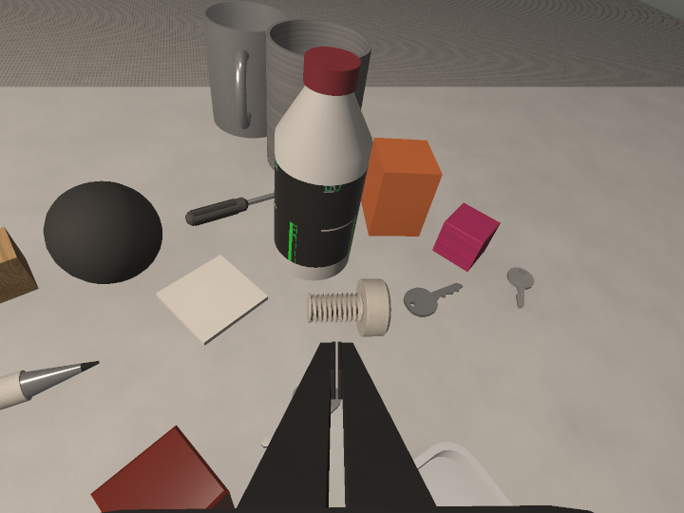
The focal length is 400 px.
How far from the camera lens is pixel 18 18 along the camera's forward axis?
2.09 metres

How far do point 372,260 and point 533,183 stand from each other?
222mm

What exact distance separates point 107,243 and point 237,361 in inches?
4.08

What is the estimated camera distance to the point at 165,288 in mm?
276

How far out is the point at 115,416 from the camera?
0.723ft

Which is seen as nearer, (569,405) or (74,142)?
(569,405)

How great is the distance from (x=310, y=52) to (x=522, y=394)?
0.796 ft

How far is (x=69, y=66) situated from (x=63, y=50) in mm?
170

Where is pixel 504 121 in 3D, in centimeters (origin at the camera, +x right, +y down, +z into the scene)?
(20.9, -17.3, 51.6)

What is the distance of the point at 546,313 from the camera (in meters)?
0.31

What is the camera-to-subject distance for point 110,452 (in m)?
0.21

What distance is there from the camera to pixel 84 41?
2008 mm

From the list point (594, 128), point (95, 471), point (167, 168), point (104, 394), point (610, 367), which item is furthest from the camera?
point (594, 128)

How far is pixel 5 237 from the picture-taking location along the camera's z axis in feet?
0.83

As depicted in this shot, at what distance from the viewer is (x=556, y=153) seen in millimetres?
477

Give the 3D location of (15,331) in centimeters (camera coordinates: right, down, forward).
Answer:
(-19.9, 4.5, 24.6)

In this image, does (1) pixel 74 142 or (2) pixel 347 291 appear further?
(1) pixel 74 142
